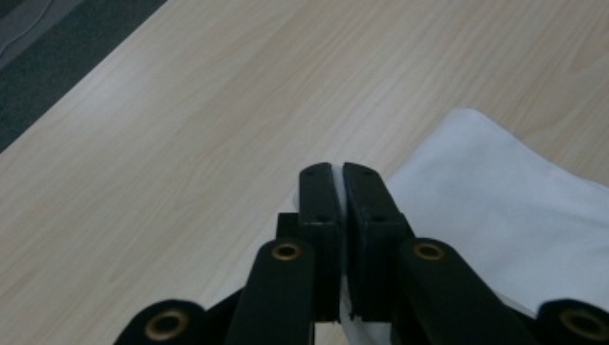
Locate the cloth with one point. If something is missing from the image, reply 'not visible'.
Answer: <531, 218>
Is distance camera to the surface at <255, 230> smaller than 60 centimetres?
Answer: yes
